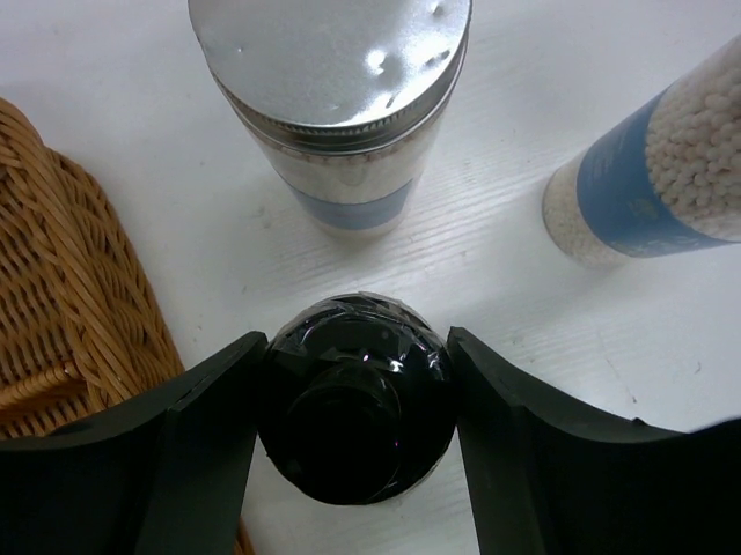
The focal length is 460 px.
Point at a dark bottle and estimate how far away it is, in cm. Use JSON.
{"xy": [359, 396], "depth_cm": 9.5}
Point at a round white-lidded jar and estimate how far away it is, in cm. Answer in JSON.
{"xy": [340, 87], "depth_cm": 8.9}
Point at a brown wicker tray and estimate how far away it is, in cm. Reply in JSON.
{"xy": [86, 341], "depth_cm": 17.1}
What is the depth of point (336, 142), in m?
0.096
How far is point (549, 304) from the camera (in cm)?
23.4
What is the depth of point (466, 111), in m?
0.240
